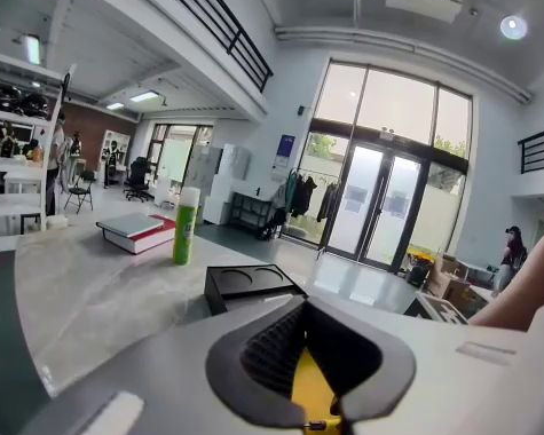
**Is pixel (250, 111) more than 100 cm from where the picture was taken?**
yep

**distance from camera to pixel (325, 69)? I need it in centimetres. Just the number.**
296.8

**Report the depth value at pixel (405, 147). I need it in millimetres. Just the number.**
2601

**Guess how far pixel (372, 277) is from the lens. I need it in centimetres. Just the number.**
259.2

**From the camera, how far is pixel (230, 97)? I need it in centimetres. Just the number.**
258.5

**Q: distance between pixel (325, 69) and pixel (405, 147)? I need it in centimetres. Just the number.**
247.4

